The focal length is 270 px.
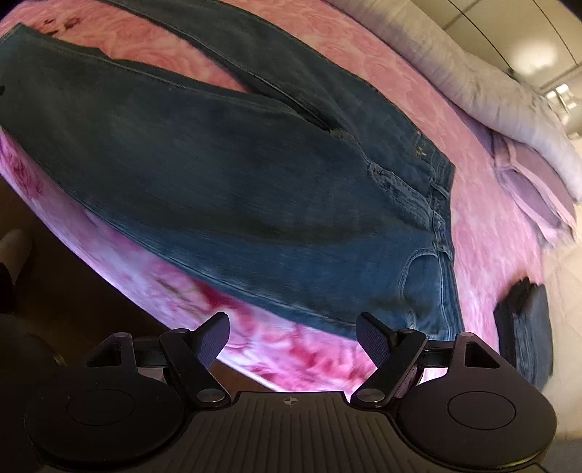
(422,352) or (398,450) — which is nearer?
(398,450)

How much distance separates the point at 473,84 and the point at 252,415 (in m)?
0.952

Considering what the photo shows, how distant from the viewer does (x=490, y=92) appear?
57.1 centimetres

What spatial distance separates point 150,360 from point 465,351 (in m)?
0.103

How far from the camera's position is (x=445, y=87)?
2.049 feet

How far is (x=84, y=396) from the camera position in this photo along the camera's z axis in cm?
4.5

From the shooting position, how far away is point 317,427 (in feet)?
0.159

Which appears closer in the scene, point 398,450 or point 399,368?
point 398,450

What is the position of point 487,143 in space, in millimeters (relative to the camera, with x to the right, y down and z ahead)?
(697, -393, 733)

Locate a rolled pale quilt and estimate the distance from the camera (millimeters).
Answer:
(491, 91), 569 millimeters

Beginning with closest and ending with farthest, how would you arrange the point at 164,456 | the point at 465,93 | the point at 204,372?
the point at 164,456 < the point at 204,372 < the point at 465,93

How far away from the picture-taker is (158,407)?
0.049 metres

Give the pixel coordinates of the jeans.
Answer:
(226, 189)

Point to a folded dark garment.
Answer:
(527, 328)

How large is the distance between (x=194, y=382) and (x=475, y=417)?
70 mm

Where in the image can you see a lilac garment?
(538, 193)

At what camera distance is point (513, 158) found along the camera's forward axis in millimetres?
629

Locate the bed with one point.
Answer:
(484,237)

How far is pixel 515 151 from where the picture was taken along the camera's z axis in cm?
63.4

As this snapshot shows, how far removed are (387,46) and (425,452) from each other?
2.983ft

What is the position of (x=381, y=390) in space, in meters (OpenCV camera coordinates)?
(0.022, 0.034, 0.059)

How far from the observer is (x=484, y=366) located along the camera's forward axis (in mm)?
66
